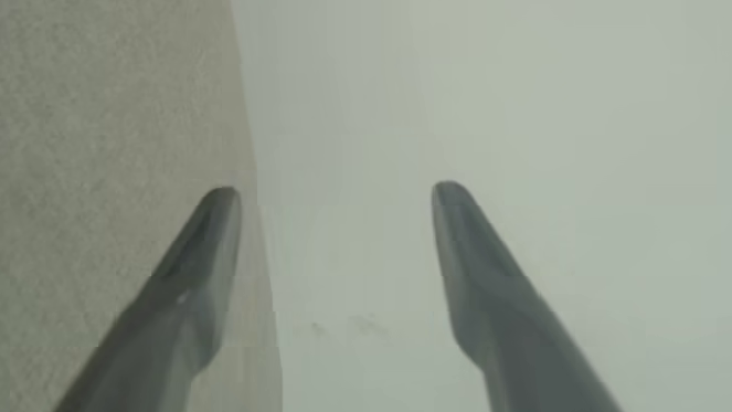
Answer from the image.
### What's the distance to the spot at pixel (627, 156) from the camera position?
Its depth is about 0.694 m.

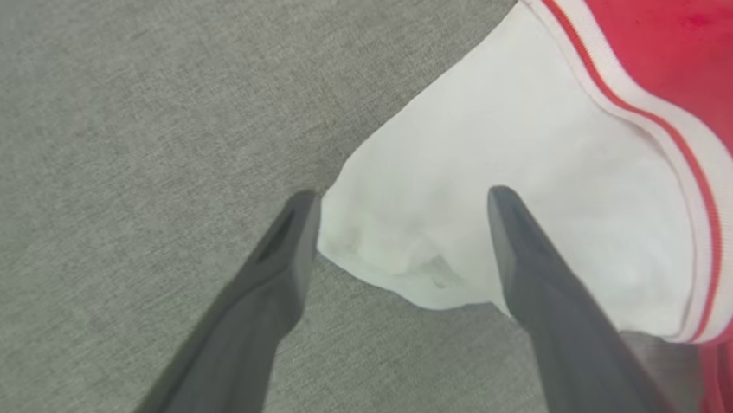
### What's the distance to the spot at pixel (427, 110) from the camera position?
Its depth is about 0.161 m.

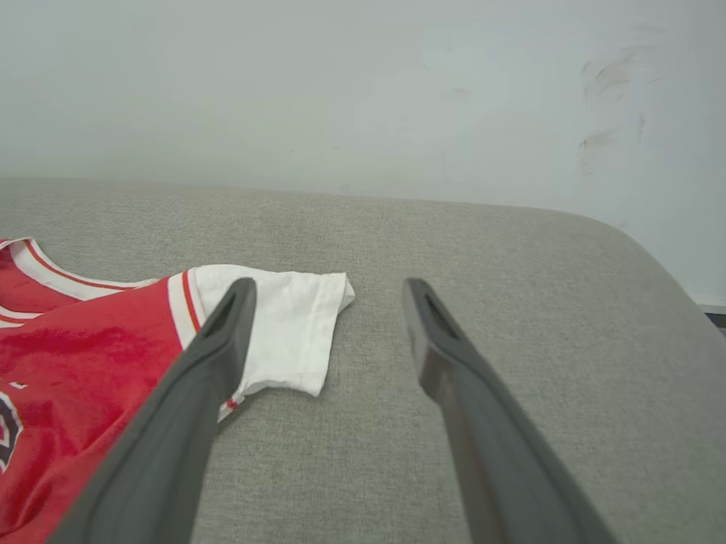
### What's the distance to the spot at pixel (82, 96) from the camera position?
Its depth is about 0.492 m.

